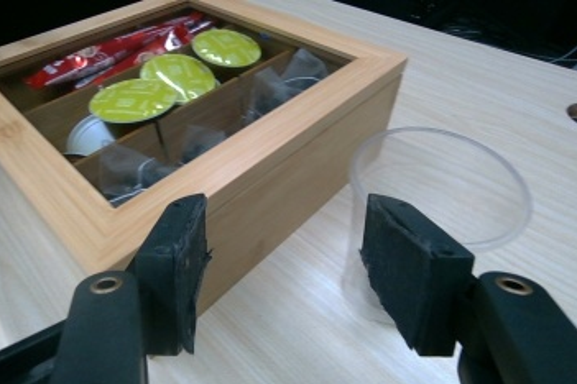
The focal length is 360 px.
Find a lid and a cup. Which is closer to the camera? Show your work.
Lid: pixel (132, 100), depth ≈ 21.7 cm
Cup: pixel (423, 166), depth ≈ 17.9 cm
Comparison: 17.9 < 21.7
Closer: cup
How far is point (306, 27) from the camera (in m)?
0.274
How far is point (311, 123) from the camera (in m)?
0.189
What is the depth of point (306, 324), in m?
0.203
